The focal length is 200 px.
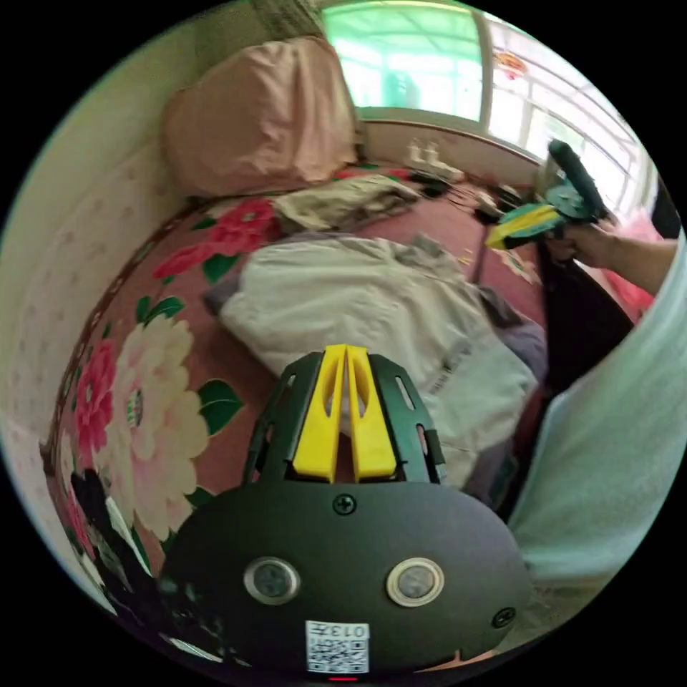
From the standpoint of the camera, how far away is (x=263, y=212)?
2.406 ft

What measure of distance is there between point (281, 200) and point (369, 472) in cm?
83.7

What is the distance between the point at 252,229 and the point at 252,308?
1.856ft

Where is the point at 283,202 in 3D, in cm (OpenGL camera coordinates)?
(-22.5, 52.5, -60.3)

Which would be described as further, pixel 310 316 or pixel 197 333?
pixel 197 333

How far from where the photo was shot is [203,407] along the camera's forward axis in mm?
368

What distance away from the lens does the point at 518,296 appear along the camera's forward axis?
1.405 ft

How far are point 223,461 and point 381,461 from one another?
39.8cm

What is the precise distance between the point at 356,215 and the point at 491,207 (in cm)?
61.5

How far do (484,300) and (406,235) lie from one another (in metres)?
0.310

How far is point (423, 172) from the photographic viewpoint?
0.697 meters

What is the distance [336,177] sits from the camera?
0.841m

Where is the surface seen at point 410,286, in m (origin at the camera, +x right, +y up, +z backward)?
(0.121, 0.114, -0.355)

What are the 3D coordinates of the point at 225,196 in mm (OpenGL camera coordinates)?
(-736, 927, -898)

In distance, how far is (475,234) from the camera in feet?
1.796

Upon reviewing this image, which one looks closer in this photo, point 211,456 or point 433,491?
point 433,491

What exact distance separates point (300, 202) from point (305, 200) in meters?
0.023

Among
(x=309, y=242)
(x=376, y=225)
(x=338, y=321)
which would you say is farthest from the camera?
(x=376, y=225)

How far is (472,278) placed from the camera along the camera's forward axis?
0.456m

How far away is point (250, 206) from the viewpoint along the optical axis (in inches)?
31.27

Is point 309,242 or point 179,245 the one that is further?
point 179,245

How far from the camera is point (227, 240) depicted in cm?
66.8

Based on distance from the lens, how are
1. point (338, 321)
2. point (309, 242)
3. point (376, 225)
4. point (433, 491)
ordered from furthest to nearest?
point (376, 225) > point (309, 242) > point (338, 321) > point (433, 491)
